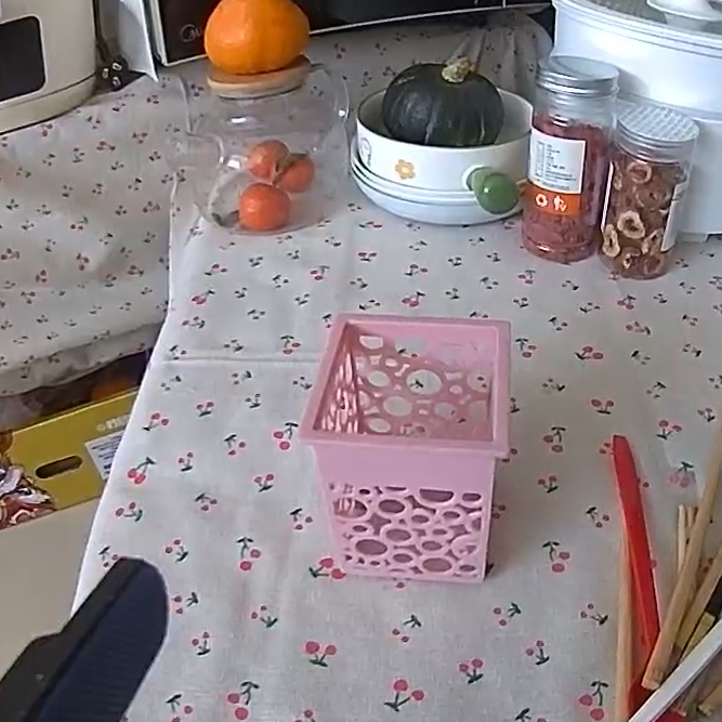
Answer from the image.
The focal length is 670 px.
**how big is the pink perforated utensil holder lengthwise**
around 4.6 in

**The pink perforated utensil holder — how wide is it in reality?**
Roughly 2.8 in.

**What is the distance between the camera and the pink perforated utensil holder?**
About 12.3 in.

**How far from the camera would you say the squash at (x=438, y=103) is?**
Its depth is about 19.1 in.

